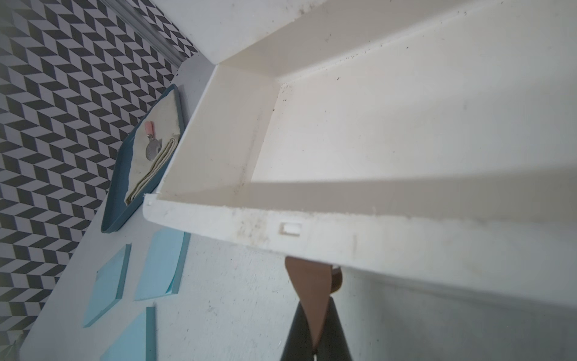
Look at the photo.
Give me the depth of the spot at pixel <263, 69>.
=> 18.0 centimetres
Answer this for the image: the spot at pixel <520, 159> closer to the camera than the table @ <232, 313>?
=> yes
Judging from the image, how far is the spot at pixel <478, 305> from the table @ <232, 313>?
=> 15.4 centimetres
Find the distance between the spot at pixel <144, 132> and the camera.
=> 45.9 centimetres
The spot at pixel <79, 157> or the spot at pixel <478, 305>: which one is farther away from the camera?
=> the spot at pixel <79, 157>
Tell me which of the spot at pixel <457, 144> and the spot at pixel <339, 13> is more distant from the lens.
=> the spot at pixel <339, 13>
